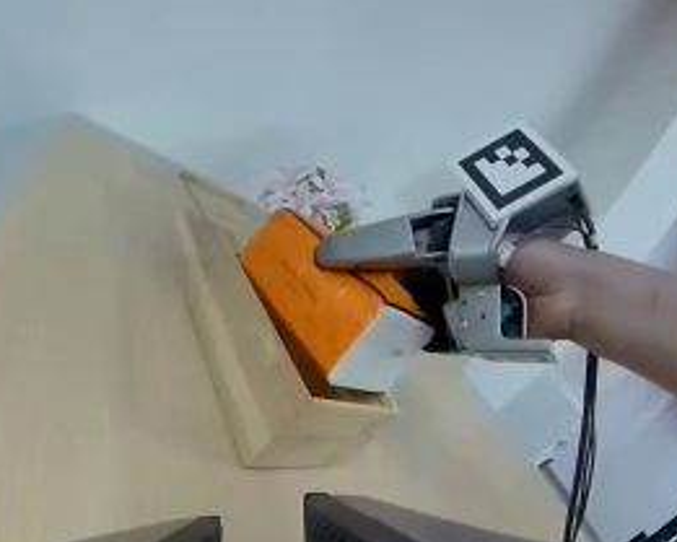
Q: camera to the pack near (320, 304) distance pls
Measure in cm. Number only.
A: 28.1
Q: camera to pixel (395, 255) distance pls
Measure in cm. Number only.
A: 27.1
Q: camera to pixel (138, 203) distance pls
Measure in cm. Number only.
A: 49.4
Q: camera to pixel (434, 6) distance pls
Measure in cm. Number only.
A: 86.2
